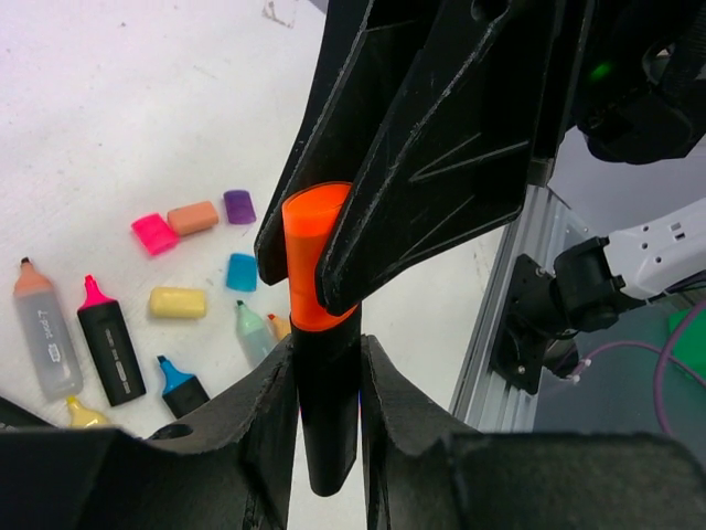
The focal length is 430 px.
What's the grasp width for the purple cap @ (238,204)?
25mm

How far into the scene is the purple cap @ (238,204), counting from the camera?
406mm

